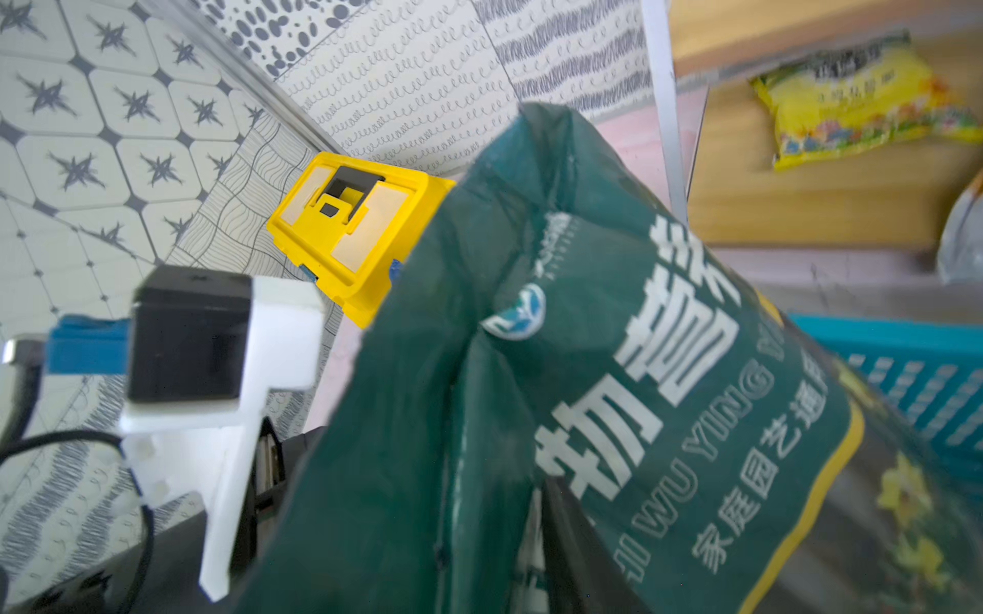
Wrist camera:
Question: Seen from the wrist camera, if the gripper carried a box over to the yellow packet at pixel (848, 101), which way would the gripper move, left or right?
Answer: right

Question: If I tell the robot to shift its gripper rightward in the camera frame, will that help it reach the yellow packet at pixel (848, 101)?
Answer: yes

